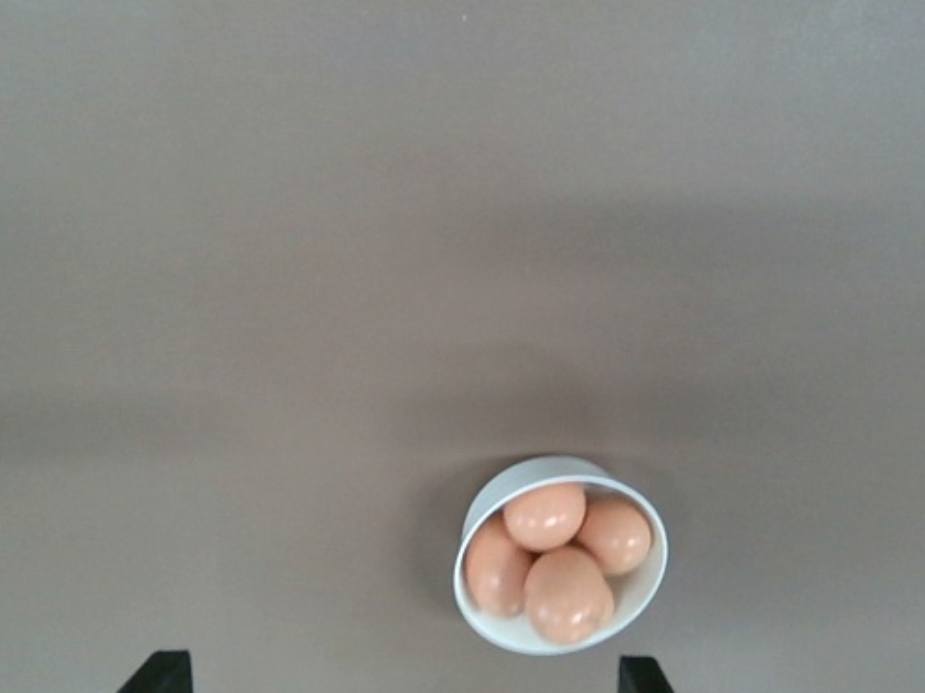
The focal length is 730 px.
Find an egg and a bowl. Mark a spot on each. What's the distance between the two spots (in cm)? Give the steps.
Egg: at (543, 517), depth ≈ 37.2 cm
Bowl: at (512, 634), depth ≈ 40.8 cm
Gap in the image plane ≈ 7.2 cm
Depth gap = 40.8 - 37.2 = 3.6 cm
Total distance = sqrt(gap in the image plane^2 + depth gap^2) = sqrt(7.2^2 + 3.6^2) = 8.0 cm
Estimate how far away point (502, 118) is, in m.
0.335
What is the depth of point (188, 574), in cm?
41.6
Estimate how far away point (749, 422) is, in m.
0.420
